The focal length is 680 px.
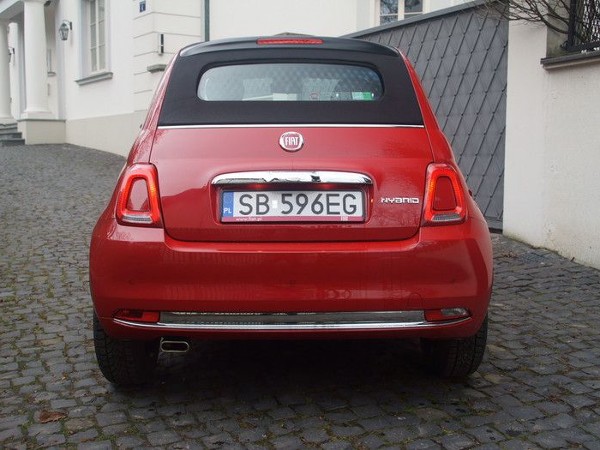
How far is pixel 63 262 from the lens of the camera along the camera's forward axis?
247 inches

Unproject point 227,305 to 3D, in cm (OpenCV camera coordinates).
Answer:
(-29, 33, 274)

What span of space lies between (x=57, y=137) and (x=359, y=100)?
16777mm

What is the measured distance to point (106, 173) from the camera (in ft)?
40.6

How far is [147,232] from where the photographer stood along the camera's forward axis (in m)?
2.79

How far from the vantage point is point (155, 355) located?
11.5 feet

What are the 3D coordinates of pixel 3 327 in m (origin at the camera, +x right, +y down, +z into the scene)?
(-1.94, 0.67, 4.41)

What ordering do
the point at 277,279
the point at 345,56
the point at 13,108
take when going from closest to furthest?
1. the point at 277,279
2. the point at 345,56
3. the point at 13,108

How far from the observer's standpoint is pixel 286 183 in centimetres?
281

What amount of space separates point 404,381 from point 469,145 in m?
4.69

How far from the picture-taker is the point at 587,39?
6.12 m

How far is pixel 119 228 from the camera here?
9.35 feet

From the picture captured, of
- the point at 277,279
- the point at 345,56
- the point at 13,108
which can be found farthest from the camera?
the point at 13,108

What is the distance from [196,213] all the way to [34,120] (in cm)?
1675

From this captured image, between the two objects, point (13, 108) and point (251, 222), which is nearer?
point (251, 222)

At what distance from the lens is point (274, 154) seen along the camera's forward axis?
286 cm

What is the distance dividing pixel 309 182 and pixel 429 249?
0.56m

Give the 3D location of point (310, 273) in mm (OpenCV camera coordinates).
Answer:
(43, 197, 2733)

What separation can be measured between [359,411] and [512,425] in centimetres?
66

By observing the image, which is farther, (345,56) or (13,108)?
(13,108)

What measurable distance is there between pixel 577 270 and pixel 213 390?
3.89m

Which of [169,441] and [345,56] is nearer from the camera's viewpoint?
[169,441]

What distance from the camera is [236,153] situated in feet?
9.38
